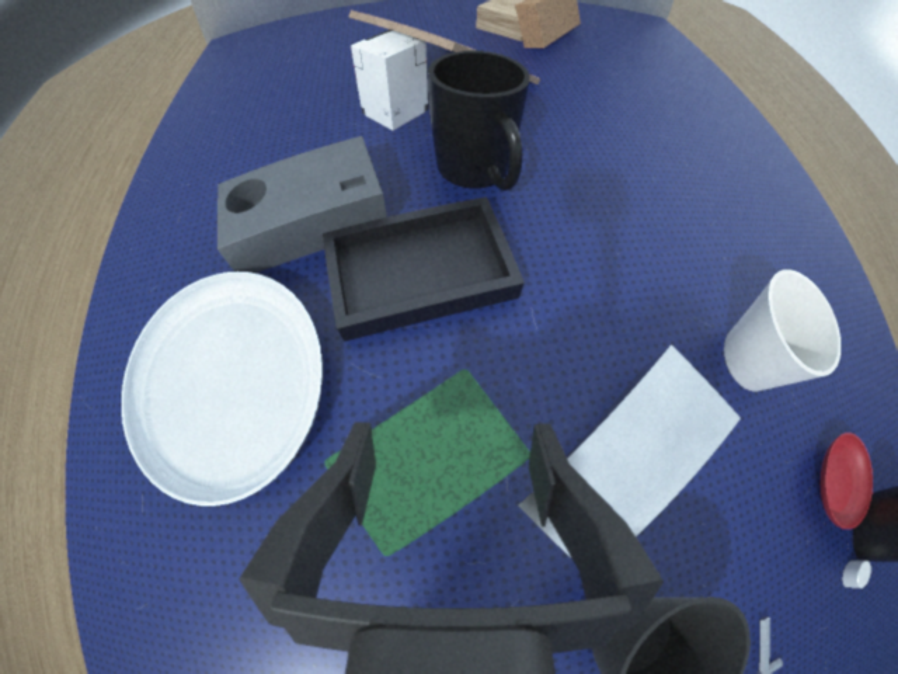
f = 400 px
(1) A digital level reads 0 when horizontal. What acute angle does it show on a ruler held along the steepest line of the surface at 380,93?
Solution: 90°
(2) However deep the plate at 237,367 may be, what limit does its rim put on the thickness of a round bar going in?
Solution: 6.9 in
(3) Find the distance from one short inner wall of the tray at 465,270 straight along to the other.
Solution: 4.8 in
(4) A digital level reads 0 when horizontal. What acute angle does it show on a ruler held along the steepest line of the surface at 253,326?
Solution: 0°
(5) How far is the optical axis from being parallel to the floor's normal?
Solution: 23°
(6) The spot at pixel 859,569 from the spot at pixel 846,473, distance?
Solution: 3.9 in
